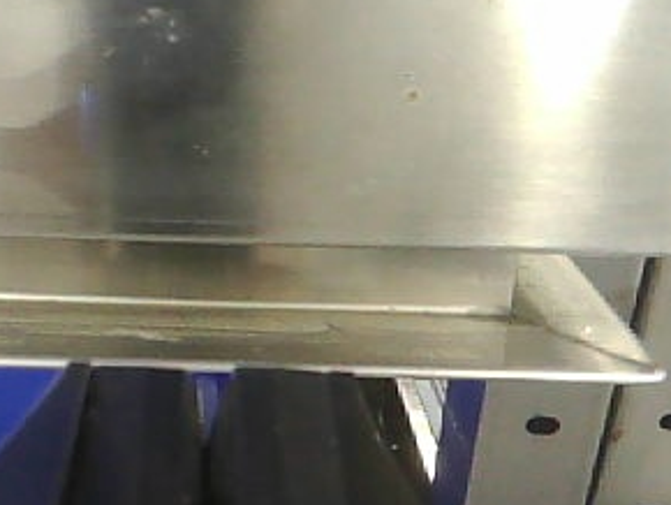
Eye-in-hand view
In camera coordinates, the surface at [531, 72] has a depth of 0.245 metres.
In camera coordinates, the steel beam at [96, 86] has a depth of 0.232 metres.
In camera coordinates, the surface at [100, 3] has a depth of 0.225 metres.
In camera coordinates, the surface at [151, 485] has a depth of 0.091 metres.
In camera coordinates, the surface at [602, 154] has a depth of 0.256 metres.
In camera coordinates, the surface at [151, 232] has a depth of 0.247 metres.
